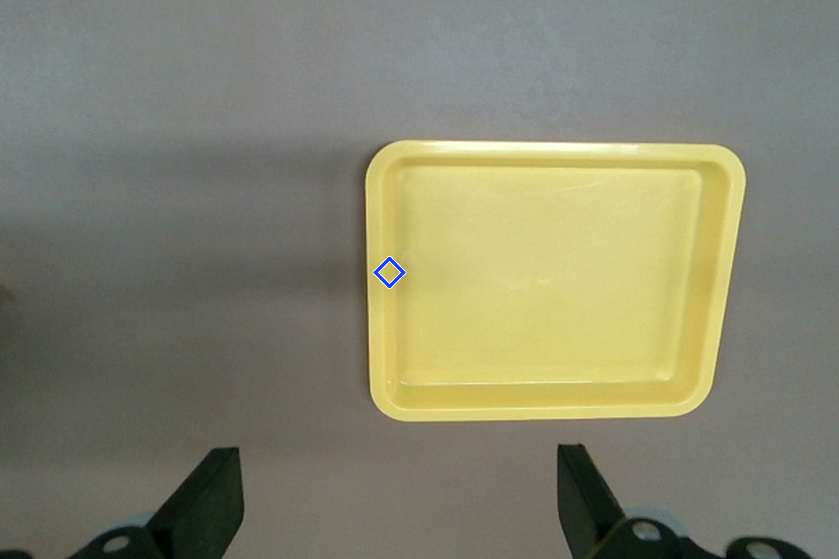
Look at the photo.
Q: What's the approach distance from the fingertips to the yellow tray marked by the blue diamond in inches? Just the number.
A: 13.0
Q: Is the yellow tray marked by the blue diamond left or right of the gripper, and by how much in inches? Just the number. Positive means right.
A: -1.1
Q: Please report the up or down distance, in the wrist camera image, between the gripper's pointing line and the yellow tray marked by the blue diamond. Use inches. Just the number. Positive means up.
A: +0.4
